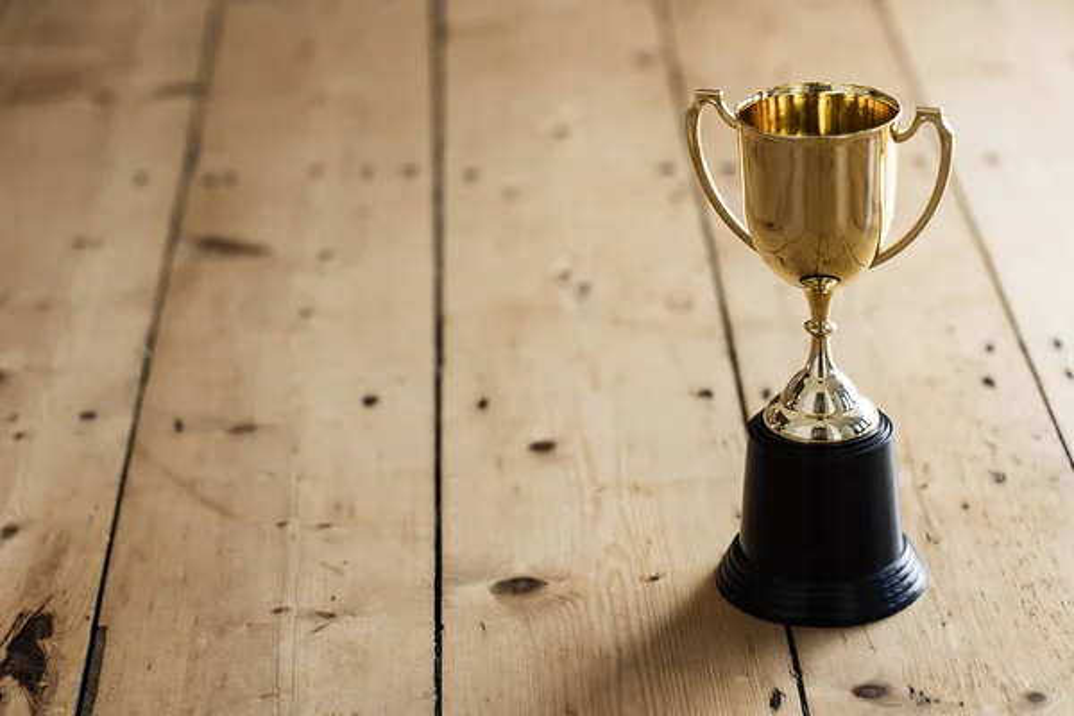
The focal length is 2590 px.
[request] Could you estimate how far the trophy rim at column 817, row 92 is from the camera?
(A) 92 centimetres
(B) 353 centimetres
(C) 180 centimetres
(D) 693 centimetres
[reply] A
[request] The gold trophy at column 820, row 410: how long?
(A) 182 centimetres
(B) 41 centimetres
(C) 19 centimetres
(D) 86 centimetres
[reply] C
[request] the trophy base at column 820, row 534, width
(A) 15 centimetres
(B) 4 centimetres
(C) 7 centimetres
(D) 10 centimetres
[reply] C
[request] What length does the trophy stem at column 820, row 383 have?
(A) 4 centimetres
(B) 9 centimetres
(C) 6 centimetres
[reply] C
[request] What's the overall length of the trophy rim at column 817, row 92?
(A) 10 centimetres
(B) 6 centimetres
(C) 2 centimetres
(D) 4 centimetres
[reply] B
